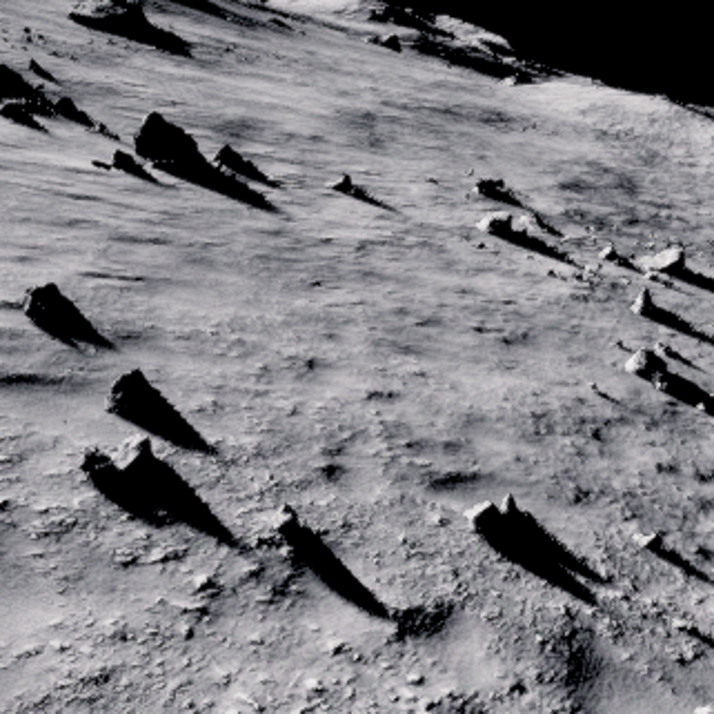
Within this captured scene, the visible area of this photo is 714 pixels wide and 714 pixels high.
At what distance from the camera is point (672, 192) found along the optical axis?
47.8 meters

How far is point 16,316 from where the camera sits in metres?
8.07

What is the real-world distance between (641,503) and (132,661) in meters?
6.10

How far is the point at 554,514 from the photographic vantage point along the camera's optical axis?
714cm

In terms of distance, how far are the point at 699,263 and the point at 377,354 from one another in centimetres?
2264

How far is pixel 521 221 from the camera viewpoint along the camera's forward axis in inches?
1045

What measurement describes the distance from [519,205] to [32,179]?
20.5 m

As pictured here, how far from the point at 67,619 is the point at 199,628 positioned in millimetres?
699

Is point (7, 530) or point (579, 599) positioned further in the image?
point (579, 599)

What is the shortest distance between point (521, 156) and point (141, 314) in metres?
41.6

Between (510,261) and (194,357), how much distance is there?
1384cm

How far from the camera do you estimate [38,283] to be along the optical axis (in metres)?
9.28

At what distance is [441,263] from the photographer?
17886 mm

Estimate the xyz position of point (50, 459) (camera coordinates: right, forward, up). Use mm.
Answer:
(-2231, 5652, -754)

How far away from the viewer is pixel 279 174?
24020 mm

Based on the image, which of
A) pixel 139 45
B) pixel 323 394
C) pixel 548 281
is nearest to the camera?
pixel 323 394

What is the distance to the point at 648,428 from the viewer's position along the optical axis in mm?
10823

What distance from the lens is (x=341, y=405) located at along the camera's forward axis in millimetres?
8235

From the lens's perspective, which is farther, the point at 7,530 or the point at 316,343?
the point at 316,343

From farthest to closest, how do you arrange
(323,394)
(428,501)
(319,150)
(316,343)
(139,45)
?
1. (139,45)
2. (319,150)
3. (316,343)
4. (323,394)
5. (428,501)

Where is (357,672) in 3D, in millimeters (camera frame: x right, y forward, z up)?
(23, 4333, -1893)

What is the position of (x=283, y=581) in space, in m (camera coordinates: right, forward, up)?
(-0.47, 4.98, -1.53)

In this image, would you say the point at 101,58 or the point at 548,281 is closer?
the point at 548,281
